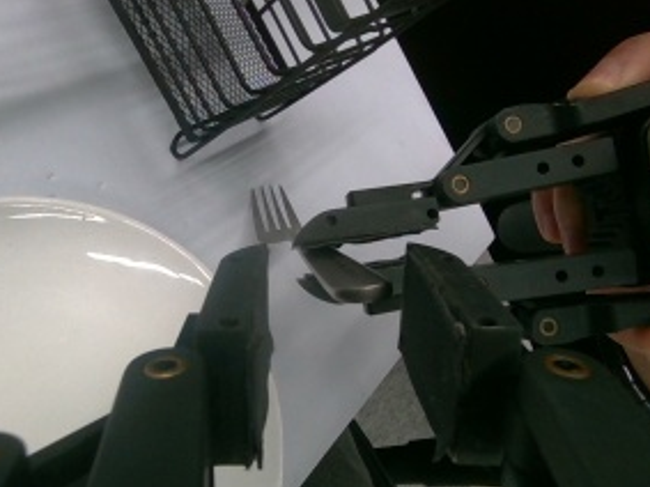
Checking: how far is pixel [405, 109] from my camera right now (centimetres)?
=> 41.3 cm
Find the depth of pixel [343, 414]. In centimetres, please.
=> 29.8 cm
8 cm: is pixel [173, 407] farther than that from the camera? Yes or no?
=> no
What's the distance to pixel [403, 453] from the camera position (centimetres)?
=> 58.3 cm
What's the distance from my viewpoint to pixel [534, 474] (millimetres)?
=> 69 mm
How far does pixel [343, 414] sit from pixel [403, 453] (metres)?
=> 0.329 m
